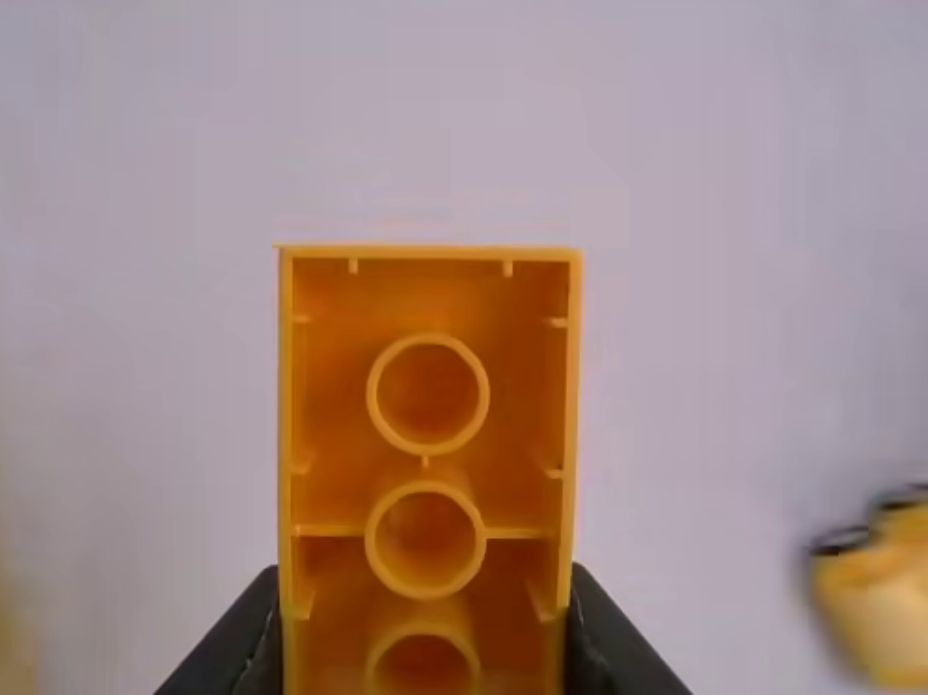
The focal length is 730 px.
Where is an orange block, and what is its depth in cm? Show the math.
Pixel: (429, 319)
Edges: (278, 514), (573, 514)
Size in pixels = 573 - 278 = 295 px
Real size ≈ 3.4 cm
Depth = focal length * real size / size in pixels = 730 * 3.4 / 295 = 8.4 cm
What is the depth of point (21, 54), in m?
0.278
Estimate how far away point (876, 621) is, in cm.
28.2
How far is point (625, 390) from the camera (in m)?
0.315
